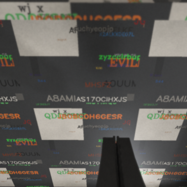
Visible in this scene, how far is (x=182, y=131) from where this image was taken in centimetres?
14.2

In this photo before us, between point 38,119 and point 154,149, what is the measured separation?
9.2 centimetres

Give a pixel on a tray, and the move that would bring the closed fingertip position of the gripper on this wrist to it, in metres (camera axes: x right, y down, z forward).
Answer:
(96,90), offset (-0.011, -0.032, 0.006)

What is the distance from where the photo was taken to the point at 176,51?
104 millimetres

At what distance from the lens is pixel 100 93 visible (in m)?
0.12

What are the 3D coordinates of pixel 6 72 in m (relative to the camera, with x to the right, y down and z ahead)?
(-0.050, -0.012, 0.115)

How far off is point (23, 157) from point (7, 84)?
0.07 m

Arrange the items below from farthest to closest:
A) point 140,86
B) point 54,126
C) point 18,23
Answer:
point 54,126
point 140,86
point 18,23

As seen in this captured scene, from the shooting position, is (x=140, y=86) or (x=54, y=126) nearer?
(x=140, y=86)

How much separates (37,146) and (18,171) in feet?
0.14

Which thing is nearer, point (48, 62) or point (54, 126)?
point (48, 62)

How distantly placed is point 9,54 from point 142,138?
106 millimetres

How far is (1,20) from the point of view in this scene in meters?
0.10

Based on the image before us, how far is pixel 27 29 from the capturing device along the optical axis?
9.9cm

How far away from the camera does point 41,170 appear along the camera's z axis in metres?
0.18

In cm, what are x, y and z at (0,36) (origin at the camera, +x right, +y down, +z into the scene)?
(-4.7, -2.9, 10.1)

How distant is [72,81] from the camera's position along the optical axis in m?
0.12

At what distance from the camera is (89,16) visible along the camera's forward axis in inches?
2.99
